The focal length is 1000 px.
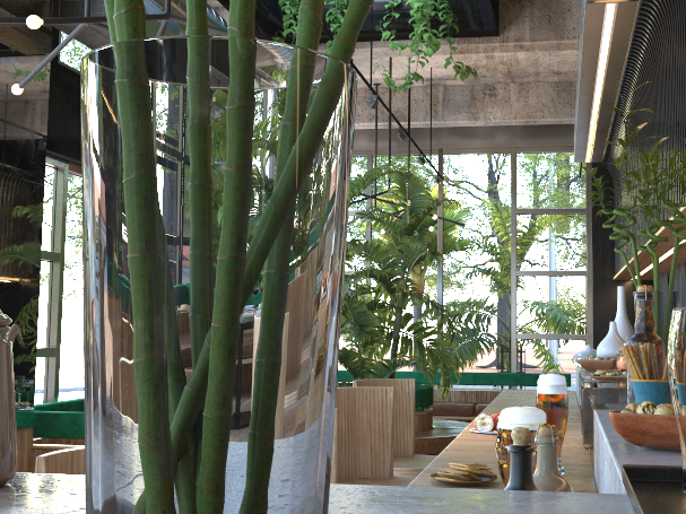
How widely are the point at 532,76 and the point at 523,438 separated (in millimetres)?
11235

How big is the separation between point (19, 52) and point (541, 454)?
5.66 m

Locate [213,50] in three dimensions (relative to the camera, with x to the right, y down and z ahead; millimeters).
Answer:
(-84, -134, 648)

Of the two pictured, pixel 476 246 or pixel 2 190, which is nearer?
pixel 2 190

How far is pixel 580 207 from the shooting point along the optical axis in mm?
12901

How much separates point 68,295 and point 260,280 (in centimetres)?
746

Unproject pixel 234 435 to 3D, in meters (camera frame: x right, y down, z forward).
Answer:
(-0.07, 0.11, 0.65)

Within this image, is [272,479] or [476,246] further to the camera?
[476,246]

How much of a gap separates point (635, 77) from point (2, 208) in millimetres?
4939

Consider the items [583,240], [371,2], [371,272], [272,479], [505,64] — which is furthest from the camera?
[583,240]

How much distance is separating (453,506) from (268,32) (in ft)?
27.5

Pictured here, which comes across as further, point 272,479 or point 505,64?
point 505,64

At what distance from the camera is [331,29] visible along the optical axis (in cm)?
873

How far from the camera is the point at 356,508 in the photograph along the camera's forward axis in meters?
1.02

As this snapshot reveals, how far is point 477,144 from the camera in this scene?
13156 millimetres

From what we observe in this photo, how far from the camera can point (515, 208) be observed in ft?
42.7

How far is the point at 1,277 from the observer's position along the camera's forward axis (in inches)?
240

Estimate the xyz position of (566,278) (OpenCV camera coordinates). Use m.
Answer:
(2.90, 0.28, 12.88)

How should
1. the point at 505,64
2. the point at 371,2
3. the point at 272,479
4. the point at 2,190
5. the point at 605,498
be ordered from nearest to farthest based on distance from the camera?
the point at 272,479
the point at 371,2
the point at 605,498
the point at 2,190
the point at 505,64

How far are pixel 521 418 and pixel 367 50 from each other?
7.58 meters

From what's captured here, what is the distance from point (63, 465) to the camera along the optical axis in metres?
2.17

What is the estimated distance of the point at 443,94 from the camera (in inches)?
492

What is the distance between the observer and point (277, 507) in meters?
0.66
